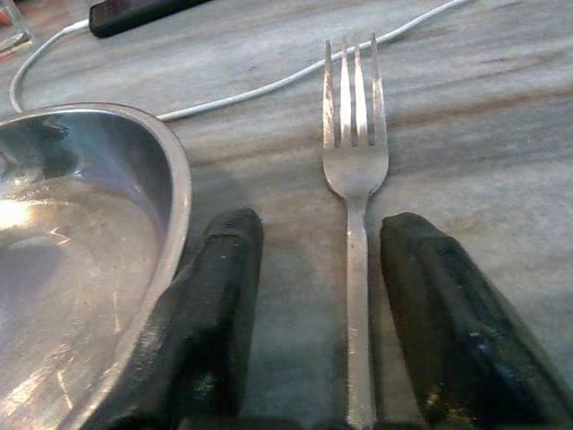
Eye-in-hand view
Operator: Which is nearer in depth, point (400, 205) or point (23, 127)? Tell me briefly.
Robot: Looks like point (400, 205).
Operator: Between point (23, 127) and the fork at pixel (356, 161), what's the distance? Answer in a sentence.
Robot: I'd say 12.7 cm.
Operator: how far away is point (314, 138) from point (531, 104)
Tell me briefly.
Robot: About 8.0 cm, straight-line.
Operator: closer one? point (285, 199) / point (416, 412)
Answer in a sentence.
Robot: Point (416, 412) is closest.
